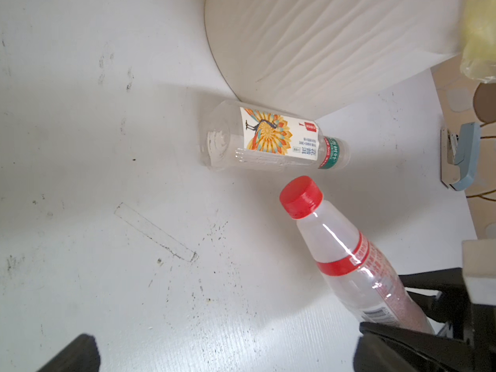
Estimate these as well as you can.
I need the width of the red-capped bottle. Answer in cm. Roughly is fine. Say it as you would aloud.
Five centimetres.
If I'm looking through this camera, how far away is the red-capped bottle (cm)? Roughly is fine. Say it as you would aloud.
Twenty-one centimetres.
